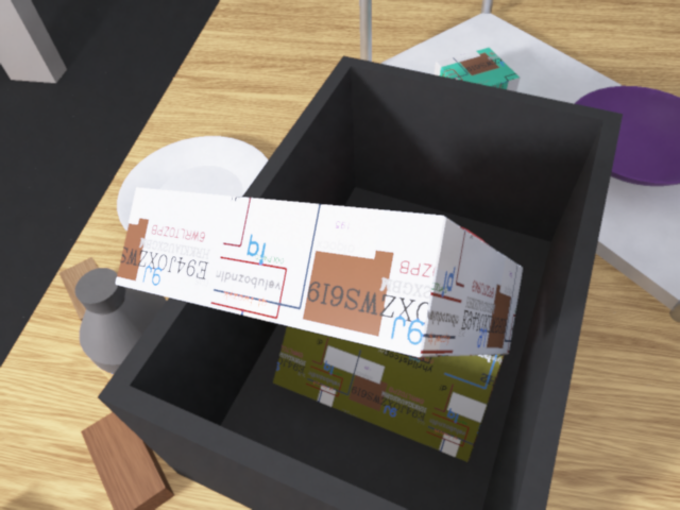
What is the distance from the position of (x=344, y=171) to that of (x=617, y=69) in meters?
0.46

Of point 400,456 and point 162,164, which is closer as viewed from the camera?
point 400,456

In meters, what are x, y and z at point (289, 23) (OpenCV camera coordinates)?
(-0.083, -0.380, 0.886)

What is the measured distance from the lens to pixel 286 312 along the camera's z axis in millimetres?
260

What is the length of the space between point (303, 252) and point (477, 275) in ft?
0.30

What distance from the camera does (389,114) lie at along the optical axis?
1.789ft

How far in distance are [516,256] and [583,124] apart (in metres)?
0.16

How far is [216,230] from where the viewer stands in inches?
11.47

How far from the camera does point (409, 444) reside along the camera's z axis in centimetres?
46.6

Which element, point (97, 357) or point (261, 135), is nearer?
point (97, 357)

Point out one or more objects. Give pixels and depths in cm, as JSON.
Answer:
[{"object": "box", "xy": [326, 270], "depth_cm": 25.3}, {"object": "bowl", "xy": [643, 133], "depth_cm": 65.7}, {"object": "block", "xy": [125, 465], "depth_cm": 44.4}]

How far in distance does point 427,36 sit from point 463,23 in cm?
5.7

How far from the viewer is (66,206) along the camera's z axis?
188.7 centimetres

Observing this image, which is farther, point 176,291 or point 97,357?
point 97,357

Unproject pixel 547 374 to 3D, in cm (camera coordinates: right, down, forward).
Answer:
(12.5, 7.2, 32.3)

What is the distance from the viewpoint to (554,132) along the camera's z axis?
0.48 meters

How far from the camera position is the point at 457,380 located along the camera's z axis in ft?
1.39

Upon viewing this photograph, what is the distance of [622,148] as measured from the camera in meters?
0.64
